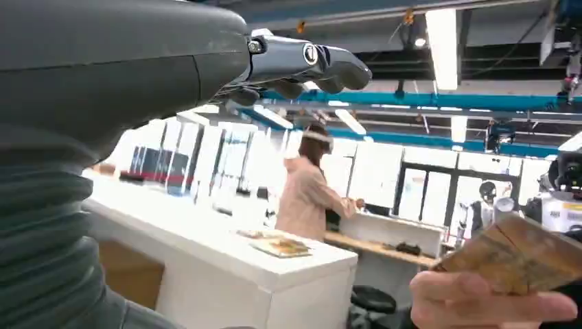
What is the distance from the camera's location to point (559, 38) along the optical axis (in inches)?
67.29
